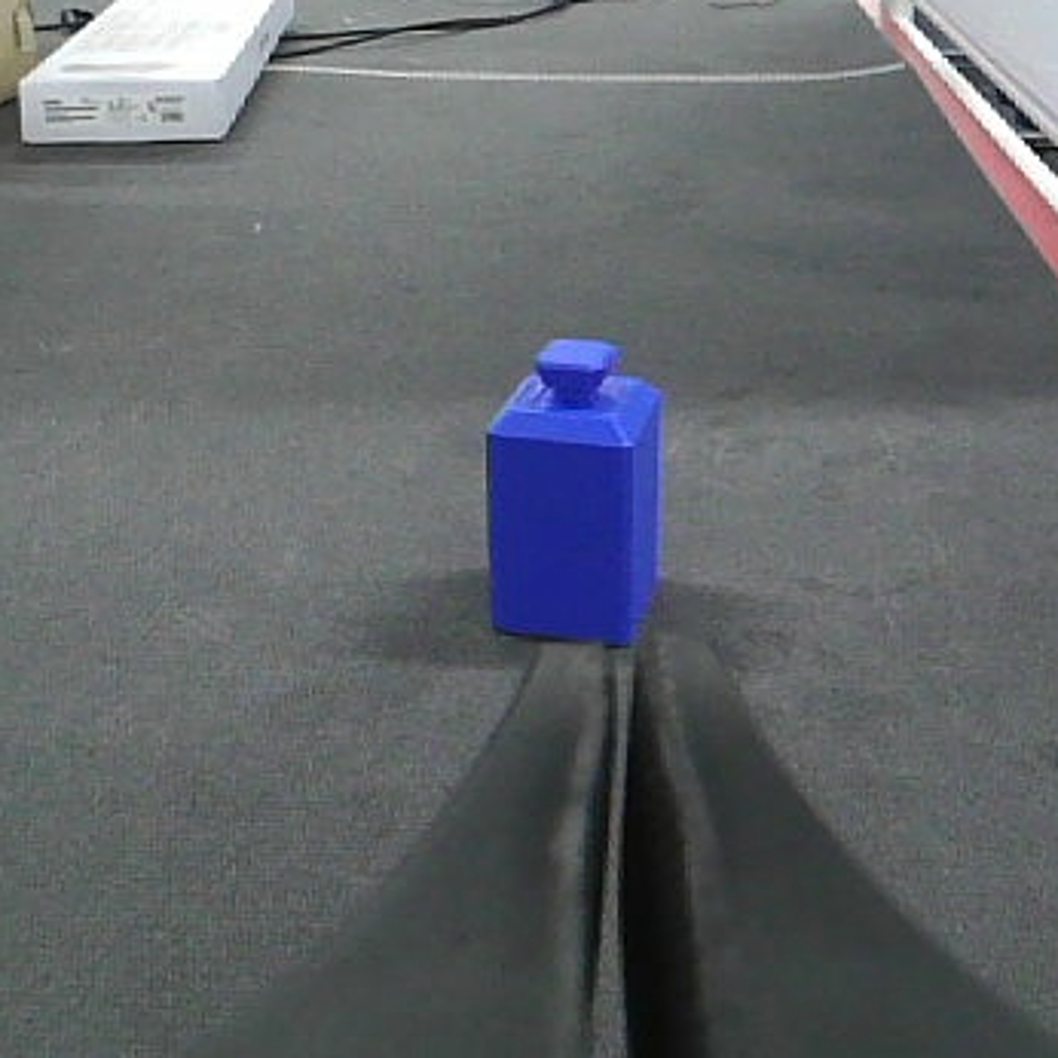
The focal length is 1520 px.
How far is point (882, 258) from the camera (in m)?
0.83
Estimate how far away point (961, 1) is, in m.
1.37
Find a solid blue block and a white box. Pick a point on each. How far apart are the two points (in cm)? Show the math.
Solid blue block: pixel (576, 441), depth: about 44.4 cm
White box: pixel (169, 65), depth: about 111.0 cm
Offset across the image: about 40.2 cm
Depth offset = 111.0 - 44.4 = 66.6 cm
Straight-line distance = sqrt(offset across the image^2 + depth offset^2) = sqrt(40.2^2 + 66.6^2) = 77.8 cm
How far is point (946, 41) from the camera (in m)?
1.42
